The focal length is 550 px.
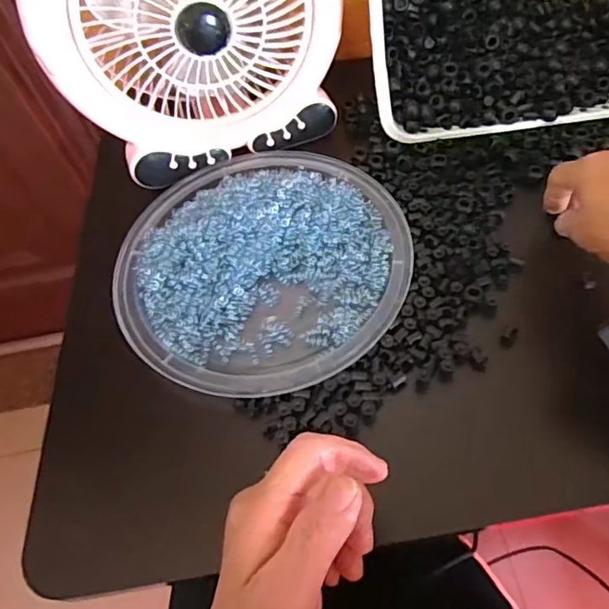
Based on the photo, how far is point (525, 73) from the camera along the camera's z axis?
499mm

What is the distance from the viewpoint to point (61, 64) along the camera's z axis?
430 millimetres

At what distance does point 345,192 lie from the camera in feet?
1.545

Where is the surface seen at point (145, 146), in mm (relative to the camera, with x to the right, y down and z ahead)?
(-145, -147, 509)

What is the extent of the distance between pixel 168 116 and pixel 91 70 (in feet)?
0.233

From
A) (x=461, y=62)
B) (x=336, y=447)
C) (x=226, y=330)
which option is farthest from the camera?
(x=461, y=62)

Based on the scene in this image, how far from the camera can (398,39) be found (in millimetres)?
508

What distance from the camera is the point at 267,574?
0.775ft

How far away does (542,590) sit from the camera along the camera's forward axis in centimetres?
90.9

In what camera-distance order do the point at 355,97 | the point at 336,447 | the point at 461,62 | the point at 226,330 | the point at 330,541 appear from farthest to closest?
the point at 355,97 → the point at 461,62 → the point at 226,330 → the point at 336,447 → the point at 330,541

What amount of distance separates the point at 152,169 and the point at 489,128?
1.038 feet

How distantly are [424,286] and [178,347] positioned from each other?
193 mm

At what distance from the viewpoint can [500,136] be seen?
49.9 centimetres

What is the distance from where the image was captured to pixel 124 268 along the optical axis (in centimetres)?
46.5

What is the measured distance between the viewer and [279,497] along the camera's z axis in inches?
10.01

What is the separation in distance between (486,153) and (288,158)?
18.6 centimetres

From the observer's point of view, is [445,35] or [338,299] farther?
[445,35]

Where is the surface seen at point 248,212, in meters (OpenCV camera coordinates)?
(-0.045, -0.077, 0.452)

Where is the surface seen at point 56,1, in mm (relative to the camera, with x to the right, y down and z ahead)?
(-176, -218, 393)

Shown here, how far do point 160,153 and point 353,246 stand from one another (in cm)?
19.7

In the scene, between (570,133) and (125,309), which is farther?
(570,133)

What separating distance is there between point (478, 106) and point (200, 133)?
262mm

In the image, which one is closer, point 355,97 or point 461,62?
point 461,62
